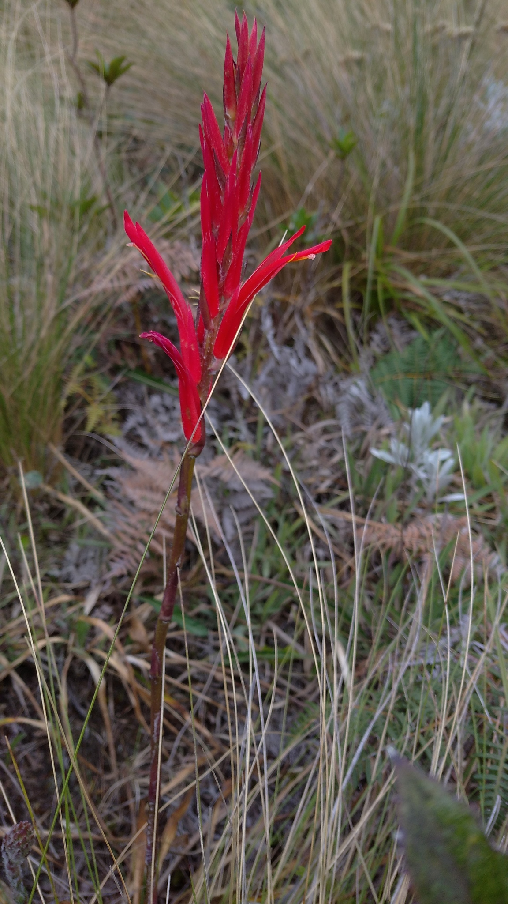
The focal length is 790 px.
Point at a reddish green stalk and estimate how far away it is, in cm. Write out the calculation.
Position in the image: (159, 649)
Edge pixels: (152, 902), (203, 432)
Size in the image = sqrt((203 - 152)^2 + (902 - 432)^2) = 473 px
Actual size ≈ 18.4 cm
Depth = focal length * actual size / size in the image = 790 * 18.4 / 473 = 30.7 cm
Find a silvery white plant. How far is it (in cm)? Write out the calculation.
Position in the image: (421, 452)
Edge pixels: (409, 408), (435, 496)
Size in the image = sqrt((435 - 409)^2 + (496 - 408)^2) = 92 px
Actual size ≈ 6.5 cm
Depth = focal length * actual size / size in the image = 790 * 6.5 / 92 = 55.8 cm
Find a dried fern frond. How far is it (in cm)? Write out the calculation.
Position in the image: (429, 541)
Edge pixels: (321, 511), (498, 558)
Size in the image = sqrt((498 - 321)^2 + (558 - 511)^2) = 183 px
Actual size ≈ 11.6 cm
Depth = focal length * actual size / size in the image = 790 * 11.6 / 183 = 50.1 cm
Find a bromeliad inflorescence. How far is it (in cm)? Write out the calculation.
Position in the image: (213, 304)
Edge pixels: (150, 898), (245, 19)
Size in the image = sqrt((245 - 150)^2 + (898 - 19)^2) = 884 px
Actual size ≈ 31.6 cm
Depth = focal length * actual size / size in the image = 790 * 31.6 / 884 = 28.2 cm
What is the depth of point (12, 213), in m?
0.655
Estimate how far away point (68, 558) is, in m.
0.517
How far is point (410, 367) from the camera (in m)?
0.672
